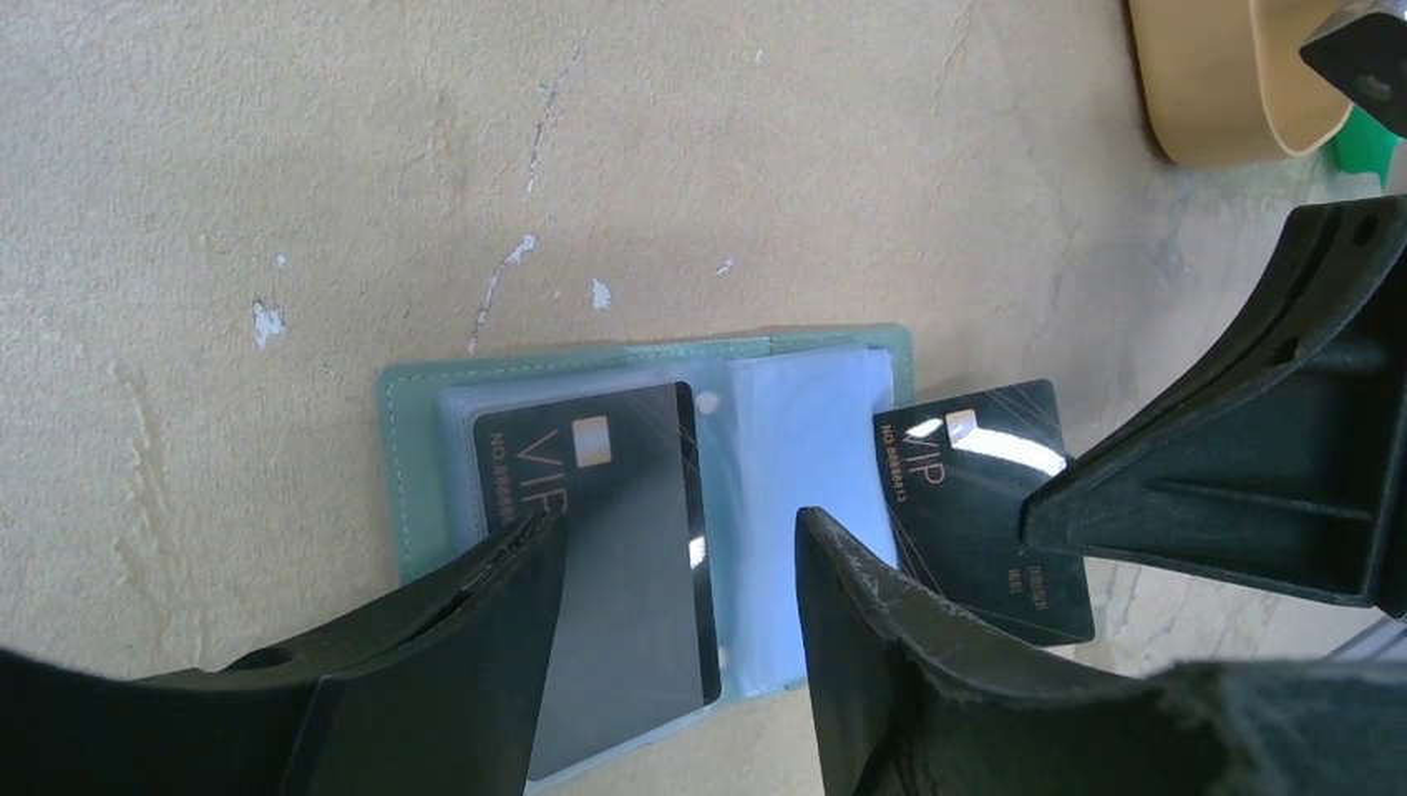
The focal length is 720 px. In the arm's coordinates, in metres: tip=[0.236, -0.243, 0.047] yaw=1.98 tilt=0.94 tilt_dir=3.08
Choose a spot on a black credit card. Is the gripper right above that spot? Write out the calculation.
Black credit card: at (588, 460)
Where the gripper would land: (628, 507)
Gap right in the picture ≈ -0.009 m
Gap up in the picture ≈ 0.012 m
Picture right, in the arm's axes = (cos(yaw), sin(yaw)) = (cos(1.98), sin(1.98)) = (-0.398, 0.917)
Picture up, in the arm's axes = (-sin(yaw), cos(yaw)) = (-0.917, -0.398)
Move = gap right · picture right + gap up · picture up = -0.009 · (-0.398, 0.917) + 0.012 · (-0.917, -0.398) = (-0.007, -0.013) m
Target = tip + move = (0.236, -0.243) + (-0.007, -0.013) = (0.229, -0.256) m
Distance to move = √((-0.007)² + (-0.013)²) = 0.015 m
Lined up (within 0.02 m)? 0.015 < 0.02, so yes
